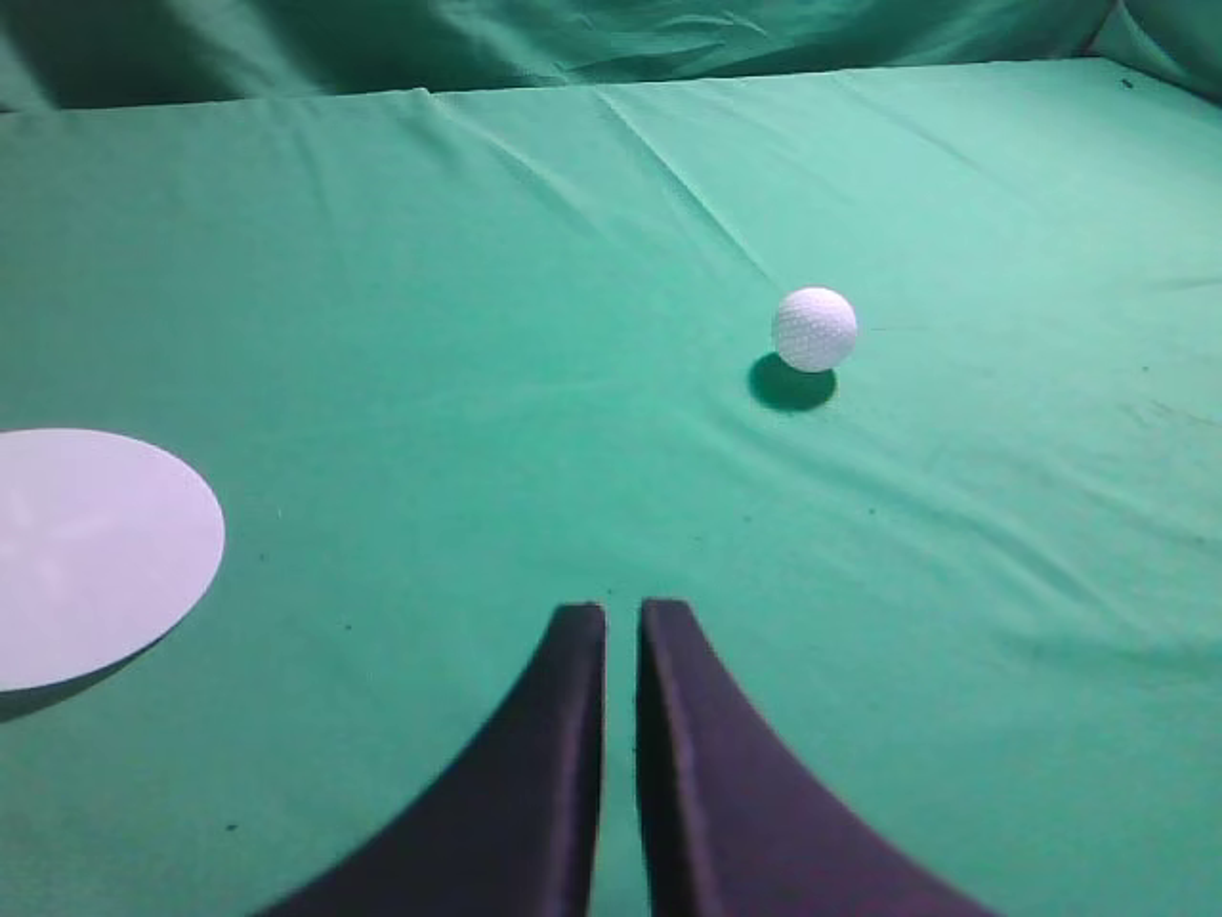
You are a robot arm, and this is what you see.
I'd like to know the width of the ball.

39 mm

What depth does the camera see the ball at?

428 mm

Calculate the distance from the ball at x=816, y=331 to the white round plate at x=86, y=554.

304 mm

